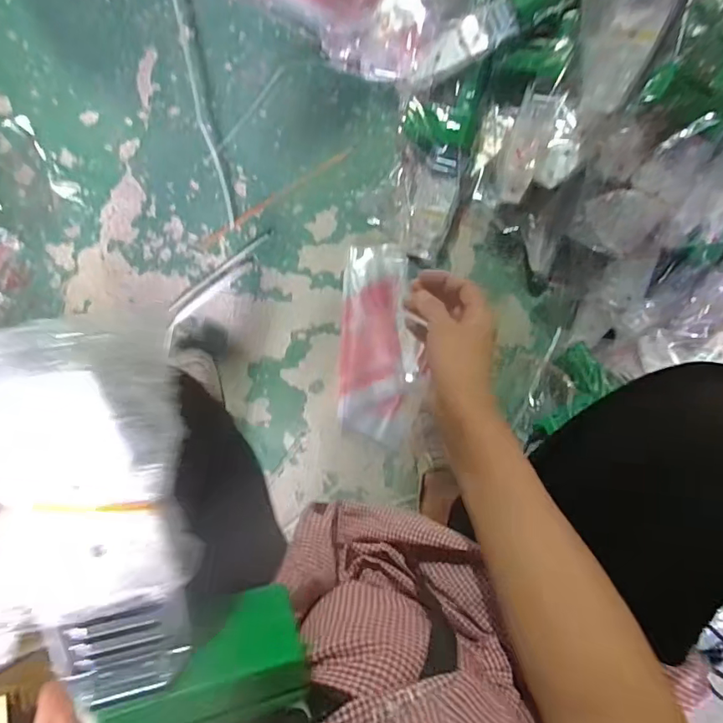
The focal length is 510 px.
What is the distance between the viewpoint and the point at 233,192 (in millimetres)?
766

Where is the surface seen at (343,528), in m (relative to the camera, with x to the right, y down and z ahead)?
(-0.018, 0.171, 0.520)

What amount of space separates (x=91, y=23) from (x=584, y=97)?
71.8 centimetres

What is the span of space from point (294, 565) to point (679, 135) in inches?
26.39

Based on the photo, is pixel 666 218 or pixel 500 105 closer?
pixel 666 218

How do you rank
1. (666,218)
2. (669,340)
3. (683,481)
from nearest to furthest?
1. (683,481)
2. (666,218)
3. (669,340)

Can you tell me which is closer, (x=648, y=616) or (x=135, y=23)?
(x=648, y=616)

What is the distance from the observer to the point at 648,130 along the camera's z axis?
0.64 m

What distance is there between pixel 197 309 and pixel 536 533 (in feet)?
1.86

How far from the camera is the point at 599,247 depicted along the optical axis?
0.73 meters

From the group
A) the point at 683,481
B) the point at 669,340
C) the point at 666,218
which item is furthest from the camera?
the point at 669,340

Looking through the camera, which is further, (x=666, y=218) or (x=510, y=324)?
(x=510, y=324)

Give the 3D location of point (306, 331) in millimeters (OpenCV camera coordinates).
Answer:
(-83, -45, 766)

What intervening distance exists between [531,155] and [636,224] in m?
0.17

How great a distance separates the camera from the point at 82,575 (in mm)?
221

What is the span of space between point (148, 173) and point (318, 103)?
11.15 inches

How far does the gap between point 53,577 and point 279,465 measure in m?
0.54

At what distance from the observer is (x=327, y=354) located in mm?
764

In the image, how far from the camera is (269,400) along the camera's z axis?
0.75 m

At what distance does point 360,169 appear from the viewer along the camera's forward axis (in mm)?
787

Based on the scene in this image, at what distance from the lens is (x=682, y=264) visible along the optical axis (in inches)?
28.07

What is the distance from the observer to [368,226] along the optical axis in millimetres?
783

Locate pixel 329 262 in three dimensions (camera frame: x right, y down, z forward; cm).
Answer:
(-4.9, -15.2, 77.7)
